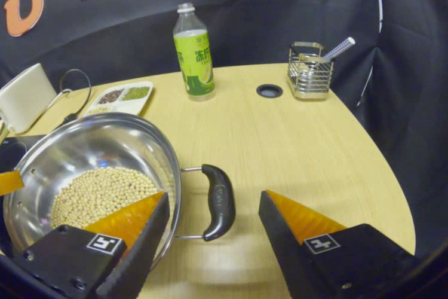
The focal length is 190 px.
Prompt: What would you say the width of the green bottle @ x=190, y=31 is?
Response: about 57mm

Prompt: In three-dimensional space, how far apart are the green bottle @ x=190, y=31 and the pot @ x=111, y=139?
Response: about 237mm

Prompt: which of the small tray @ x=119, y=106 and the green bottle @ x=190, y=31 does the camera see from farther away
Response: the small tray

